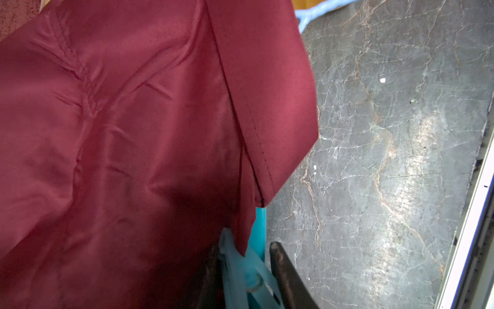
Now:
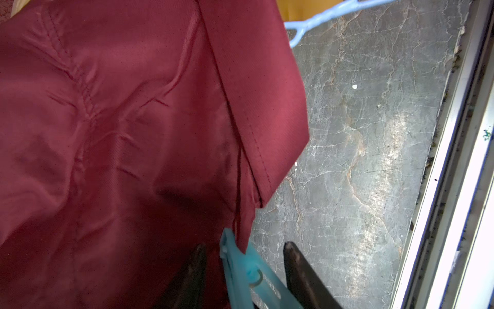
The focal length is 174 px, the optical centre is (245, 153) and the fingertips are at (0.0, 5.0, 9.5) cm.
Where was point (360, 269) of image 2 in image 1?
[392, 287]
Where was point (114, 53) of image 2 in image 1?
[117, 47]
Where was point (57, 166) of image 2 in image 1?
[64, 168]
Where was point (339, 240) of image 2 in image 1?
[365, 253]
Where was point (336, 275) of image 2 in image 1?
[363, 292]
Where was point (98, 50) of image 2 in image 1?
[102, 47]
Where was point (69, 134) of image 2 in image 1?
[75, 135]
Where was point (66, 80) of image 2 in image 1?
[72, 80]
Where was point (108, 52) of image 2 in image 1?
[112, 47]
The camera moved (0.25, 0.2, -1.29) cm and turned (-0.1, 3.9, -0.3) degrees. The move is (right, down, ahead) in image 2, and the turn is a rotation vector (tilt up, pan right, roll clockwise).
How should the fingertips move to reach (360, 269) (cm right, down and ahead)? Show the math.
In image 1: (392, 287)
Lens distortion: small
With the camera's turn undone = (392, 287) rotated by (0.1, -3.9, 0.3) degrees = (372, 280)
Disparity in x = 372 - 360 = 12 px
Pixels from centre = 372 - 245 = 127 px
Depth = (focal length · move right - pixels from centre · move ahead) / disparity = (174 · 0.25 - 127 · (-1.29)) / 12 = (43.5 - (-163.83)) / 12 = 207.33 / 12 = 17.3 cm
Right of the camera ≈ 11.6 cm
Down from the camera ≈ 10.9 cm
From the fingertips = (right, down, depth) - fingertips = (11.6, 10.9, 17.3) - (0.0, 5.0, 9.5) = (11.6, 5.9, 7.8) cm
Would the fingertips close on that exact spot? no
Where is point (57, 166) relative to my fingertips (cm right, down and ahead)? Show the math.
In image 1: (64, 168)
Lens distortion: small
With the camera's turn undone = (64, 168) rotated by (0.1, -3.9, 0.3) degrees = (37, 168)
Disparity in x = 37 - 57 = -20 px
Pixels from centre = 37 - 245 = -208 px
Depth = (focal length · move right - pixels from centre · move ahead) / disparity = (174 · 0.25 - (-208) · (-1.29)) / (-20) = (43.5 - 268.32) / (-20) = -224.82 / (-20) = 11.2 cm
Right of the camera = (x - centre x) · depth / focal length = (57 - 245) · 11.2 / 174 = -12.1 cm
Down from the camera = (y - centre y) · depth / focal length = (166 - 153) · 11.2 / 174 = 0.8 cm
From the fingertips = (right, down, depth) - fingertips = (-12.1, 0.8, 11.2) - (0.0, 5.0, 9.5) = (-12.1, -4.2, 1.7) cm
Would the fingertips close on that exact spot? no
